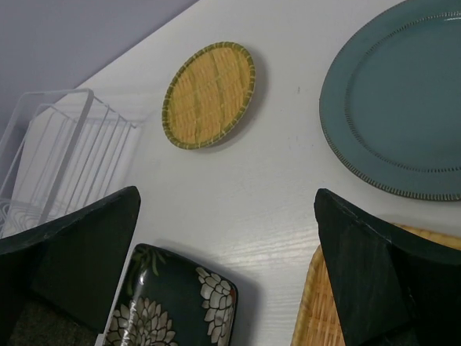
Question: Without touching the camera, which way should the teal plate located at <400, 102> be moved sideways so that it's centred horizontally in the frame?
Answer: Left

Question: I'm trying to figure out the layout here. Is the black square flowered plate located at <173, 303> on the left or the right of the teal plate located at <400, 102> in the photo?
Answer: Left

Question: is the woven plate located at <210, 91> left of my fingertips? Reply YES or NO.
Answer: YES

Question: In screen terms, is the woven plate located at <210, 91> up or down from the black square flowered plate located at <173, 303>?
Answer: Up

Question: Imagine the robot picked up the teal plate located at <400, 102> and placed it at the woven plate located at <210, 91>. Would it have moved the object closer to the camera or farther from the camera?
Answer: Farther

